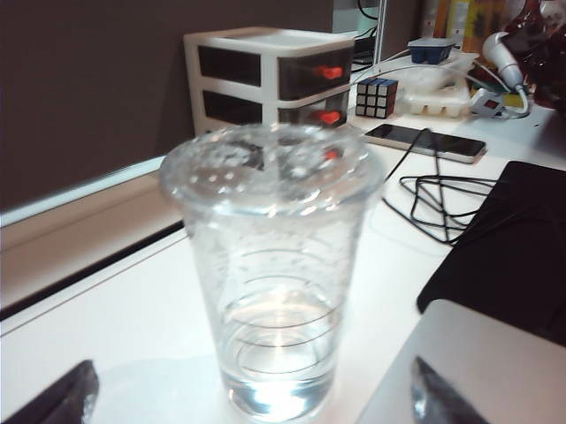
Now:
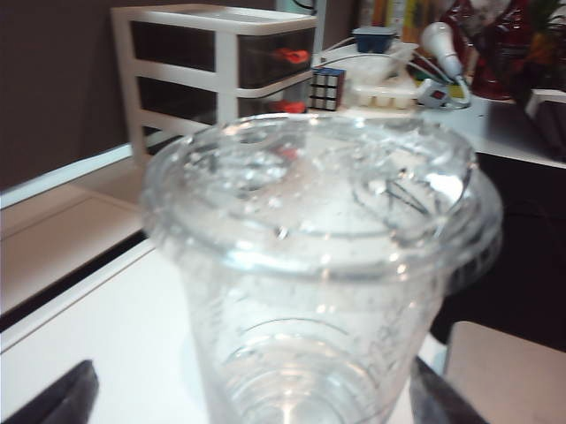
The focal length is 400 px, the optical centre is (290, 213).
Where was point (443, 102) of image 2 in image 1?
[497, 112]
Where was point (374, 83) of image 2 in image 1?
[426, 93]
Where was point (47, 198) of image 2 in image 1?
[129, 186]
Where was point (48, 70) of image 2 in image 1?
[134, 85]
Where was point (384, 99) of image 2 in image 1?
[435, 108]
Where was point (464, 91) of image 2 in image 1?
[524, 100]
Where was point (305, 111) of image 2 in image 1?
[344, 119]
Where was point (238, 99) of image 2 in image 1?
[278, 109]
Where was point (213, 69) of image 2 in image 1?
[259, 84]
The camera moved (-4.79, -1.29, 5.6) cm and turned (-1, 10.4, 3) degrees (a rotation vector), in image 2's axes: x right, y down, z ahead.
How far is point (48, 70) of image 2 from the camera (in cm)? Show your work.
In image 1: (134, 85)
Lens distortion: small
Without the rotation = (134, 85) rotated by (1, -10.4, -3) degrees = (34, 76)
Disparity in x = 34 − 48 = -14 px
Pixels from centre = 34 − 290 = -256 px
Depth = (focal length × move right − pixels from centre × move ahead) ÷ disparity = (400 × (-4.79) − (-256) × 5.6) ÷ (-14) = (-1916 − (-1433.6)) ÷ (-14) = -482.4 ÷ (-14) = 34.5 cm
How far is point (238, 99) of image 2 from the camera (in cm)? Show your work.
In image 1: (278, 109)
Lens distortion: small
Without the rotation = (278, 109) rotated by (1, -10.4, -3) degrees = (198, 102)
Disparity in x = 198 − 238 = -40 px
Pixels from centre = 198 − 290 = -92 px
Depth = (focal length × move right − pixels from centre × move ahead) ÷ disparity = (400 × (-4.79) − (-92) × 5.6) ÷ (-40) = (-1916 − (-515.2)) ÷ (-40) = -1400.8 ÷ (-40) = 35.0 cm
